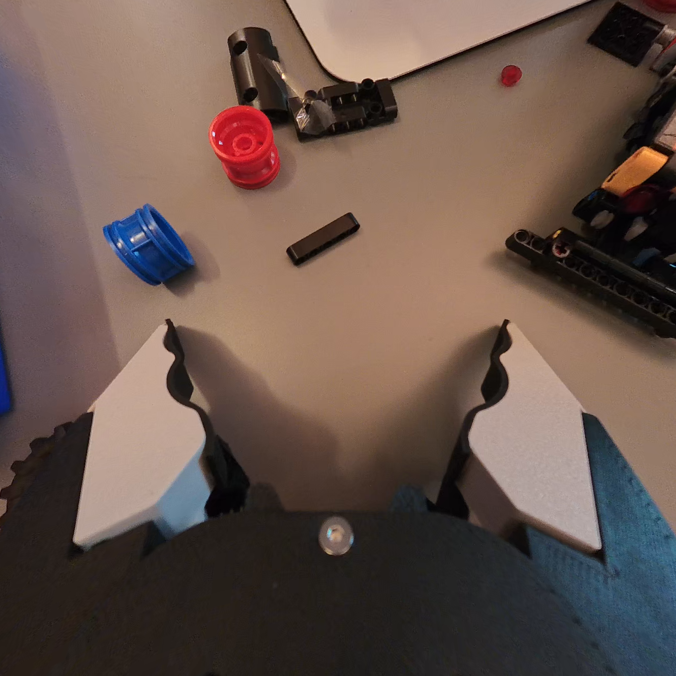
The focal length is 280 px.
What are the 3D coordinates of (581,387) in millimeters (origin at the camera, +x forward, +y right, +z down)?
(134, 115, 24)

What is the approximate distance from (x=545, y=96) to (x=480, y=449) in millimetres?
209

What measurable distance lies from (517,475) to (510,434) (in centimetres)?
1.1

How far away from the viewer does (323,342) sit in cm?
14.0

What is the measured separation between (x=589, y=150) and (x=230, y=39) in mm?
210

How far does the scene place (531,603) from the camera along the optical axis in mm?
42

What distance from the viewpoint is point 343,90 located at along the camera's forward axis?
6.13 inches

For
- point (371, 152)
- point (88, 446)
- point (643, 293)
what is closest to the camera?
point (88, 446)

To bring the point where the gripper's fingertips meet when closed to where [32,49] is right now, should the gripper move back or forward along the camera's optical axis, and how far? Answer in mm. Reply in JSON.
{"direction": "forward", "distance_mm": 20}

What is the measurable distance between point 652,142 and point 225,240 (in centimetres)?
17.7

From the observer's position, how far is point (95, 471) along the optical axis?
6.3 centimetres

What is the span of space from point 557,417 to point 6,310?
0.238 meters

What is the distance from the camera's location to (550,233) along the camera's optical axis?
0.148 m

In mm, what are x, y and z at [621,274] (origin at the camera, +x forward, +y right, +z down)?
(127, 127, -29)

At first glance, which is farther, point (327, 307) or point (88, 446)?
point (327, 307)

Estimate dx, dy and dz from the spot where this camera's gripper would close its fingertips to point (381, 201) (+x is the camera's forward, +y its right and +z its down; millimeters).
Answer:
(1, 23, -58)

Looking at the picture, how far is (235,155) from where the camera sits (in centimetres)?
14.2

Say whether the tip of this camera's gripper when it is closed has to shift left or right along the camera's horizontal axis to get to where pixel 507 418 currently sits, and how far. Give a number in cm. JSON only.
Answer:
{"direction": "right", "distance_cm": 4.5}

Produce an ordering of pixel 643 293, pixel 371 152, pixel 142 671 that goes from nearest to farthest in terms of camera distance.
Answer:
pixel 142 671
pixel 643 293
pixel 371 152

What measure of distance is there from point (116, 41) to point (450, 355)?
0.269 metres

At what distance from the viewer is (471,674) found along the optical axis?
3.6 centimetres

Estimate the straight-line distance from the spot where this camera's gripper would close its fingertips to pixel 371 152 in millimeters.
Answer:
90

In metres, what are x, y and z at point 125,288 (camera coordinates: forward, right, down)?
(0.145, -0.108, -0.025)

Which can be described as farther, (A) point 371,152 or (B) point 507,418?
(A) point 371,152

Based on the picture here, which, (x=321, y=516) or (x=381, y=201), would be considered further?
(x=381, y=201)

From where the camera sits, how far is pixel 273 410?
134 millimetres

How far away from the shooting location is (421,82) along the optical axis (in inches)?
6.51
